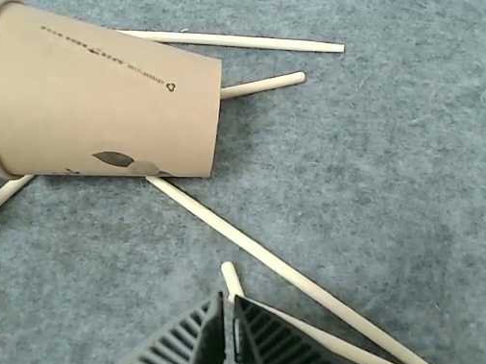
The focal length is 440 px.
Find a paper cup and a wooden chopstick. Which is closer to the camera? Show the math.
Paper cup: at (98, 107), depth ≈ 13.7 cm
Wooden chopstick: at (284, 271), depth ≈ 15.7 cm
Comparison: 13.7 < 15.7
Closer: paper cup
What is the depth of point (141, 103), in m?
0.140
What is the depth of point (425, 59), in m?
0.198
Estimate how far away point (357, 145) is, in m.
0.183
